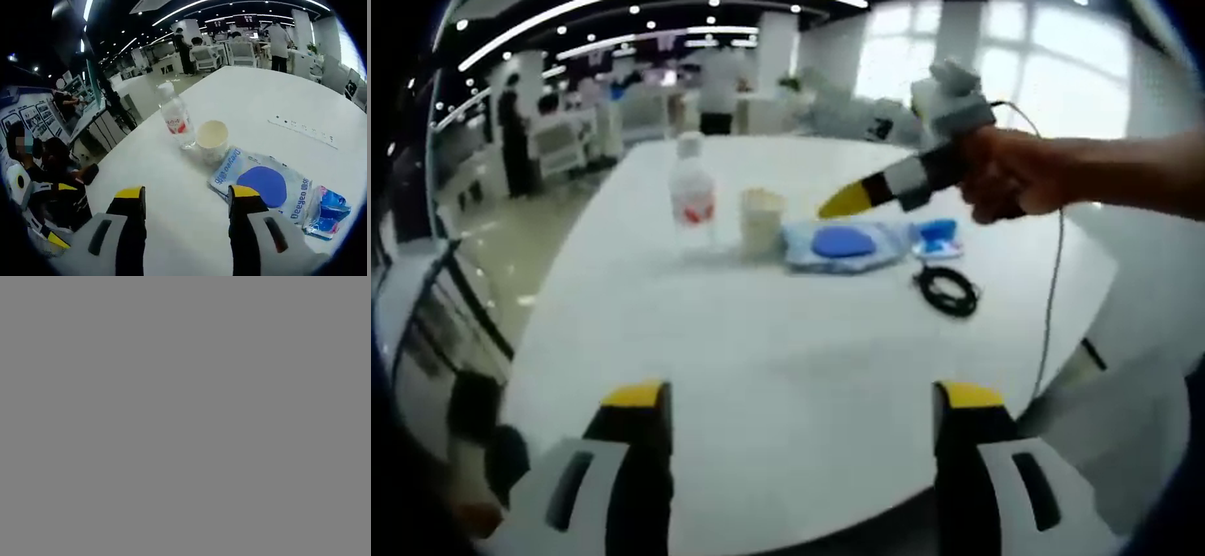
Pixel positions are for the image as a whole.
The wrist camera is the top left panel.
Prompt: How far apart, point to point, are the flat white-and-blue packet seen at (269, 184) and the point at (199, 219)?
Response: 148 millimeters

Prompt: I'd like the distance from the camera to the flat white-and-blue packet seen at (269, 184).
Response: 177 millimeters

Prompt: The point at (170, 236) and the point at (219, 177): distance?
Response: 149 millimeters

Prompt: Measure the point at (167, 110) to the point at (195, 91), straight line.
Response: 342 millimeters

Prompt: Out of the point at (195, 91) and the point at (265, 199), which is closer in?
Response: The point at (265, 199)

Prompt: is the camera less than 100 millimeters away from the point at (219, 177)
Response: No

